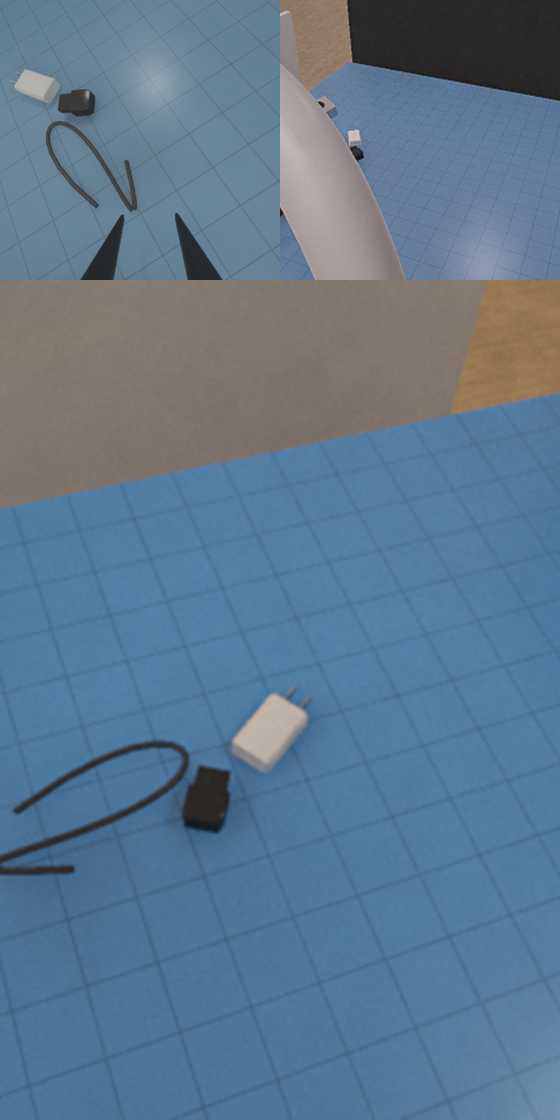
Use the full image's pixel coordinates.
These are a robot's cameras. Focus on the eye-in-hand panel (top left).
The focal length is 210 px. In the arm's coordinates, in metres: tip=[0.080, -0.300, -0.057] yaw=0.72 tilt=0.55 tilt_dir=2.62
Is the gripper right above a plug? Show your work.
Plug: at (77, 103)
Spot straight below the gripper: (157, 214)
Offset right in the picture ≈ -0.085 m
Offset up in the picture ≈ 0.121 m
Picture right, in the arm's axes = (cos(yaw), sin(yaw)) = (cos(0.72), sin(0.72)) = (0.752, 0.659)
Picture up, in the arm's axes = (-sin(yaw), cos(yaw)) = (-0.659, 0.752)
Move = offset right * picture right + offset up * picture up = -0.085 * (0.752, 0.659) + 0.121 * (-0.659, 0.752) = (-0.144, 0.035) m
Target = tip + move = (0.080, -0.300) + (-0.144, 0.035) = (-0.064, -0.265) m
Length of the move = sqrt((-0.144)^2 + 0.035^2) = 0.148 m
Lined up (within 0.02 m)? 0.148 >= 0.02, so no
